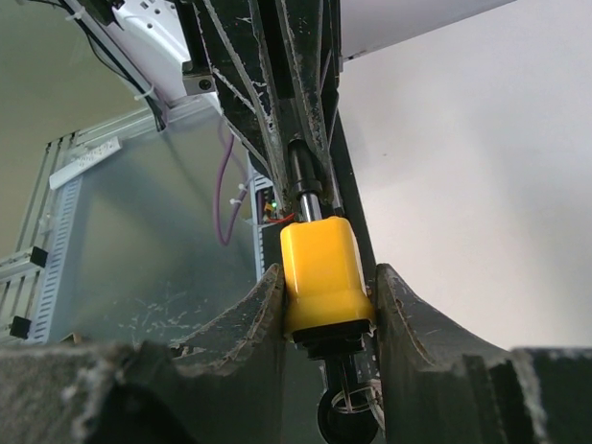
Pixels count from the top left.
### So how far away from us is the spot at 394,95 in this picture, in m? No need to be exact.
0.63 meters

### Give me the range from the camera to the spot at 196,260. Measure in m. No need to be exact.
0.60 meters

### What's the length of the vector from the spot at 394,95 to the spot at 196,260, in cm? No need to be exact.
39 centimeters

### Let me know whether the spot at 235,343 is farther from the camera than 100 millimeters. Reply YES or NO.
NO

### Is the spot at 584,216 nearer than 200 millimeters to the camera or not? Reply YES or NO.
NO

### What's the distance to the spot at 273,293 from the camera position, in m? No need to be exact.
0.11 meters

